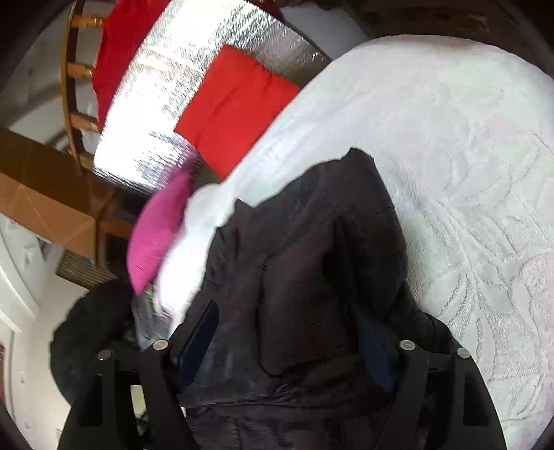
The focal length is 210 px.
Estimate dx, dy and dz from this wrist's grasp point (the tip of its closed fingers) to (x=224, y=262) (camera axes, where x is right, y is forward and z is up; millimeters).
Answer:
(-96, 221, 5)

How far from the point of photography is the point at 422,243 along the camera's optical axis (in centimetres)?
13.5

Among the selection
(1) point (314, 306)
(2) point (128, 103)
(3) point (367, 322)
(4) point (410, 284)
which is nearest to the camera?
(3) point (367, 322)

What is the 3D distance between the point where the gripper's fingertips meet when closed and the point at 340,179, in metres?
0.10

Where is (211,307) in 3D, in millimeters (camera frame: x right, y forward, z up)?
(-35, 102, -32)

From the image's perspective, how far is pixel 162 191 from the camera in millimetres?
691

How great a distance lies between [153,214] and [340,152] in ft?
2.03

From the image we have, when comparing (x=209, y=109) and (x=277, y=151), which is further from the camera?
(x=209, y=109)

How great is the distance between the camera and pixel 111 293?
0.69 m

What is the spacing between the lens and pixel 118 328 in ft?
2.09

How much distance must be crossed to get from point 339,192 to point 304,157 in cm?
17.6

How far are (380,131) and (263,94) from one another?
1.629 feet

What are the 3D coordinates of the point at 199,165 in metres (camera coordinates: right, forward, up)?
(-0.376, 0.894, 0.368)

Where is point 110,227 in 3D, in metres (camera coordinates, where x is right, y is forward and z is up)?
(-0.825, 0.792, 0.081)

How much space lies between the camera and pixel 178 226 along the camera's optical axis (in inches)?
23.52

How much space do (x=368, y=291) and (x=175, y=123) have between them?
0.95 meters

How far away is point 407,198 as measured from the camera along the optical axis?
15.5 cm

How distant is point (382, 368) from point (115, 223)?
112.0 centimetres

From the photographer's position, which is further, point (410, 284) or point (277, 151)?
point (277, 151)

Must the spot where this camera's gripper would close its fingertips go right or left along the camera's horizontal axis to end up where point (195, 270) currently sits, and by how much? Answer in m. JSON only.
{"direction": "left", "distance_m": 0.247}

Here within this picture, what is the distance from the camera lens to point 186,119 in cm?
67.4

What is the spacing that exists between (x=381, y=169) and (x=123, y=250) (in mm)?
1161

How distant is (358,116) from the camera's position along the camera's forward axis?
23.2cm

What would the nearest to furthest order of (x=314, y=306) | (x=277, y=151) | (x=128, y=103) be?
1. (x=314, y=306)
2. (x=277, y=151)
3. (x=128, y=103)

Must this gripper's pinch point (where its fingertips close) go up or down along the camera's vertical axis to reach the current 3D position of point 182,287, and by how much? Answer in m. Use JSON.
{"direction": "down", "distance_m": 0.104}

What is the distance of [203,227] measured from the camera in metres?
0.56

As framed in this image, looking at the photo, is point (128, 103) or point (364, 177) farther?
point (128, 103)
